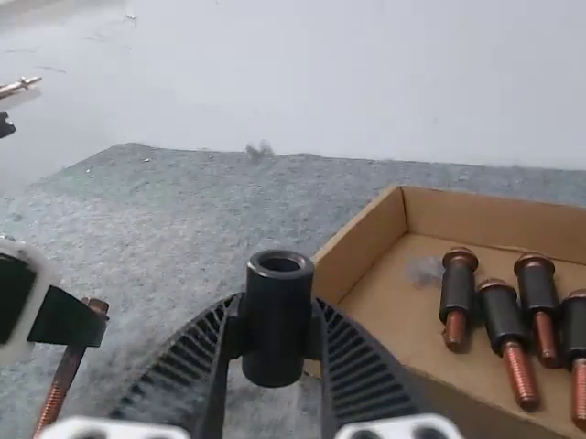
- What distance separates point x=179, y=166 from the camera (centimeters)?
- approximately 55.8 centimeters
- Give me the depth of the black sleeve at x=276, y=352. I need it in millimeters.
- approximately 119 millimeters
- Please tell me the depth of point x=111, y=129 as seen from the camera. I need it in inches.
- approximately 29.2 inches
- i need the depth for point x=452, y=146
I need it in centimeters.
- approximately 42.8 centimeters
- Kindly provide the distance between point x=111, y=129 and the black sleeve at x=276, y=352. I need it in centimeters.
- approximately 72.4 centimeters
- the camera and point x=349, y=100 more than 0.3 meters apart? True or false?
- true
